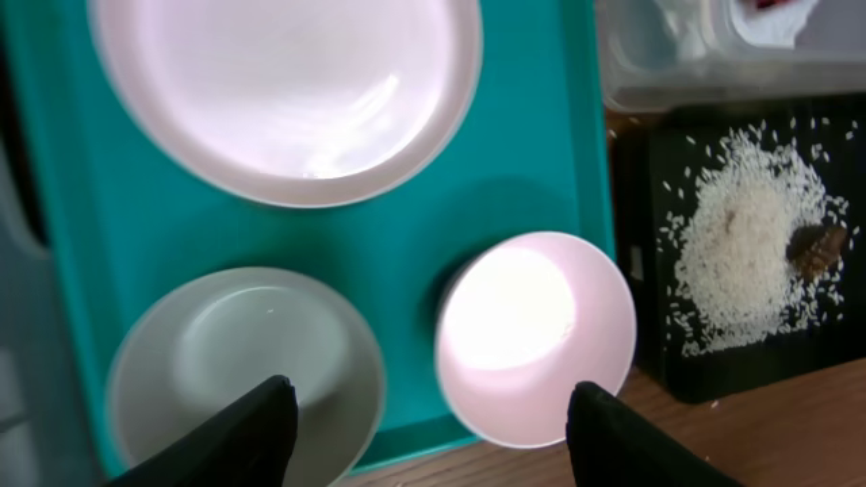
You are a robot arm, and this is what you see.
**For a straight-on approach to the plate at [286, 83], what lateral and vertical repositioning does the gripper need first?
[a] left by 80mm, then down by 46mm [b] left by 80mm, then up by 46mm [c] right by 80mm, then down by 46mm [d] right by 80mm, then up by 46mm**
b

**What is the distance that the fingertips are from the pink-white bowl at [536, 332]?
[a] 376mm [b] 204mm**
b

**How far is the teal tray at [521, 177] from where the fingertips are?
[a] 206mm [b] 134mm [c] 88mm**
a

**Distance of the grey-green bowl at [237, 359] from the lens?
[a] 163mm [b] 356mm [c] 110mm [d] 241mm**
d

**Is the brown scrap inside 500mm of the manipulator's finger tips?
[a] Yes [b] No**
a

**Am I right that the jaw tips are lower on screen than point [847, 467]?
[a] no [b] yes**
a

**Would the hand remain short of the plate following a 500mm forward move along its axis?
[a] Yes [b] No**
b

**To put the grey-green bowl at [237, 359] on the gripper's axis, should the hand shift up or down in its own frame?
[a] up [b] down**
b

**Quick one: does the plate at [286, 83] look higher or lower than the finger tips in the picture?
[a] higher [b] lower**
a

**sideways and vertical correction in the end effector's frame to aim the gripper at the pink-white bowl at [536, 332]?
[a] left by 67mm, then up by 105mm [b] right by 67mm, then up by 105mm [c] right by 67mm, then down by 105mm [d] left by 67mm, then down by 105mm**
c

